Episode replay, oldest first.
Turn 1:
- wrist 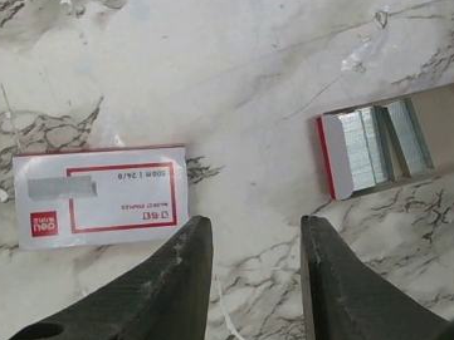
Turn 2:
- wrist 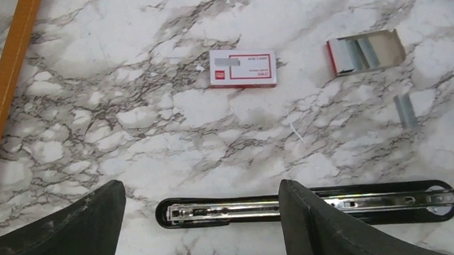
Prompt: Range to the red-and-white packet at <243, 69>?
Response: 352 mm.

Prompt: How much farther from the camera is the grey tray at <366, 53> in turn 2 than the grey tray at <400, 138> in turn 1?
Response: 118 mm.

